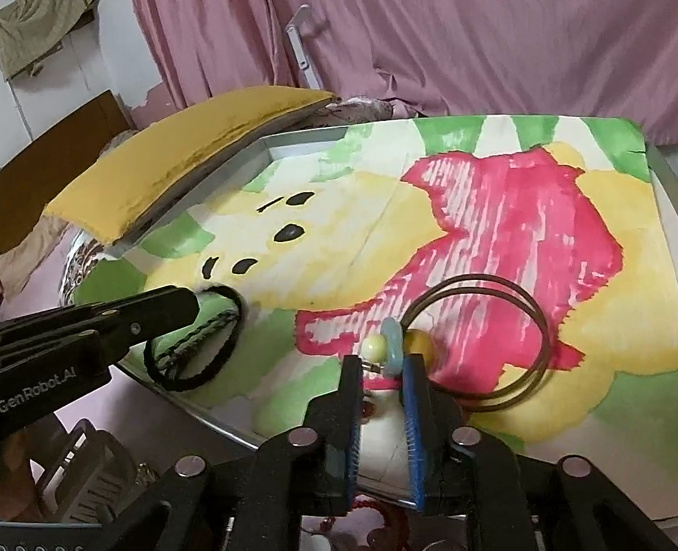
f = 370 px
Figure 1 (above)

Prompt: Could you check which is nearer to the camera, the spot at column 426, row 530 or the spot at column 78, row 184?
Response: spot at column 426, row 530

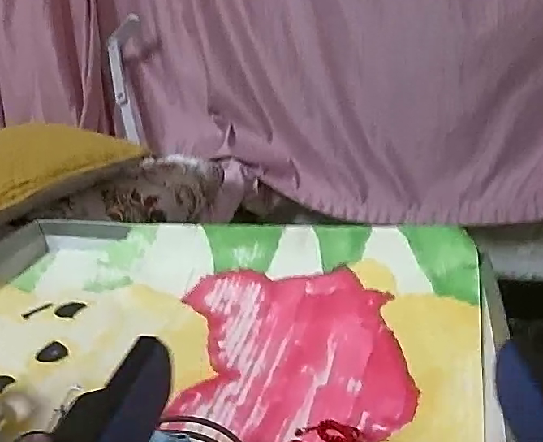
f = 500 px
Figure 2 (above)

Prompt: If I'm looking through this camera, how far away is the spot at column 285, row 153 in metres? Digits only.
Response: 1.339

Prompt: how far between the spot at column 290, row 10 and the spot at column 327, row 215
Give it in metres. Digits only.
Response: 0.543

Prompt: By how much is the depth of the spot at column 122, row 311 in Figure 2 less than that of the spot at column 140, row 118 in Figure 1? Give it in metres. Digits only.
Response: 1.761

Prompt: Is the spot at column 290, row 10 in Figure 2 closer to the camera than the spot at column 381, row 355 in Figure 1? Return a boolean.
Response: False

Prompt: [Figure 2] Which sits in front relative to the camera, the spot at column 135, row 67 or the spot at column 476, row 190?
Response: spot at column 476, row 190

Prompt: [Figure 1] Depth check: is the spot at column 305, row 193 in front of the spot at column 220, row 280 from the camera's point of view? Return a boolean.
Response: False

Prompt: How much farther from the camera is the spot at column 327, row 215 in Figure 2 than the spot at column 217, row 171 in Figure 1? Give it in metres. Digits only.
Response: 1.021

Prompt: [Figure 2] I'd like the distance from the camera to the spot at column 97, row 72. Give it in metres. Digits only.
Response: 1.368

